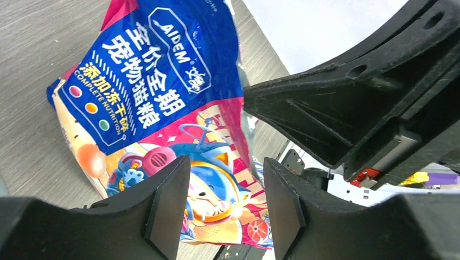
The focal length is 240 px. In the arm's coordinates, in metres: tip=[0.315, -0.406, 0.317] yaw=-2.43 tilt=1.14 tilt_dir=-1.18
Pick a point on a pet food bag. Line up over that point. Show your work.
Pet food bag: at (146, 102)
Spot straight below the gripper: (126, 165)
Offset right in the picture ≈ -0.030 m (measured in the arm's xy plane; from this camera angle, the point appears right of the landing spot)
Offset up in the picture ≈ 0.051 m
Picture right, in the arm's axes = (cos(yaw), sin(yaw)) = (cos(-2.43), sin(-2.43)) = (-0.757, -0.653)
Picture up, in the arm's axes = (-sin(yaw), cos(yaw)) = (0.653, -0.757)
Move = offset right * picture right + offset up * picture up = -0.030 * (-0.757, -0.653) + 0.051 * (0.653, -0.757) = (0.056, -0.019) m
New position = tip + move = (0.315, -0.406) + (0.056, -0.019) = (0.371, -0.425) m
Length of the move = sqrt(0.056^2 + (-0.019)^2) = 0.059 m
Already lined up (within 0.02 m)? 0.059 >= 0.02, so no
